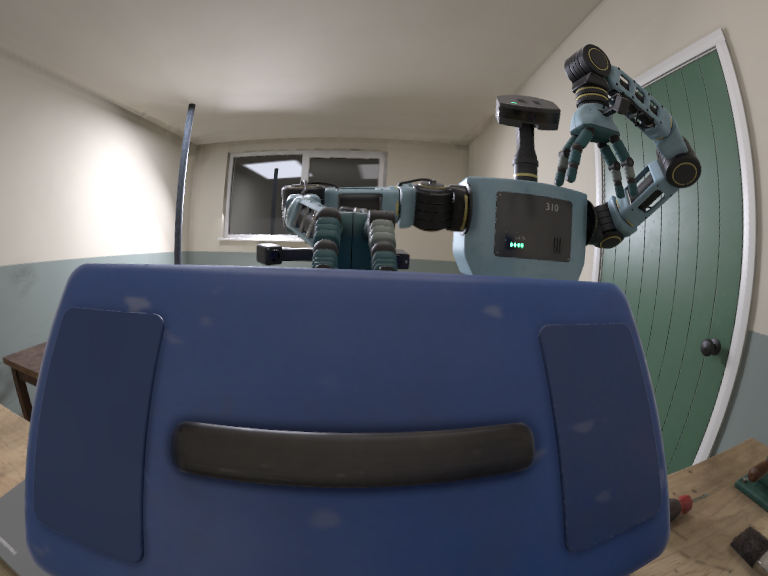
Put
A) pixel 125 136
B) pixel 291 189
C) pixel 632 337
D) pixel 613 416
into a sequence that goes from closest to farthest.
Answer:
pixel 613 416 → pixel 632 337 → pixel 291 189 → pixel 125 136

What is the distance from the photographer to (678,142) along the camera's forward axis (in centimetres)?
42.9

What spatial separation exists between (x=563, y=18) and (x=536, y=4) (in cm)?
19.5

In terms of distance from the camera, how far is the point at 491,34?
1561mm

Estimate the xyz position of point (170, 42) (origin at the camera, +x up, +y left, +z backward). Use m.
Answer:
(1.637, 1.423, -1.489)

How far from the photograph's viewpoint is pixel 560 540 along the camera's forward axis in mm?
116

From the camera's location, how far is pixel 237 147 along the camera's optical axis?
3.902 metres

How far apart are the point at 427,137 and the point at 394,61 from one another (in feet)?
5.886

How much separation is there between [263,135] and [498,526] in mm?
4443

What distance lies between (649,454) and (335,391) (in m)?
0.189

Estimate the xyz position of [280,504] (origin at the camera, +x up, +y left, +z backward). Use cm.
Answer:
(-9.1, 4.3, -11.6)

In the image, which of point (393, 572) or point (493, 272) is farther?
point (493, 272)

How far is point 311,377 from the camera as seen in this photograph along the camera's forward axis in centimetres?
14.6

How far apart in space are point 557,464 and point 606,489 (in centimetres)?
3.8

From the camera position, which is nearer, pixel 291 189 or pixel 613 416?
pixel 613 416

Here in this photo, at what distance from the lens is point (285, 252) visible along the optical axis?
30.3 centimetres

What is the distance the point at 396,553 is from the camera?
0.111 metres

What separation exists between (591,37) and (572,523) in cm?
204.5

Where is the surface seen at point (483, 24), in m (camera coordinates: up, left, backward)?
(1.533, -0.579, -1.472)

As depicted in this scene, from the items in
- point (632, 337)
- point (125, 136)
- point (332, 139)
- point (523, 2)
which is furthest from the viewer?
point (332, 139)

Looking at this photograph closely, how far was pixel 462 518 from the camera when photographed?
0.122 m

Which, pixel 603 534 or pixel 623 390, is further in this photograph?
pixel 623 390

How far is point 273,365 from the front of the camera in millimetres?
147
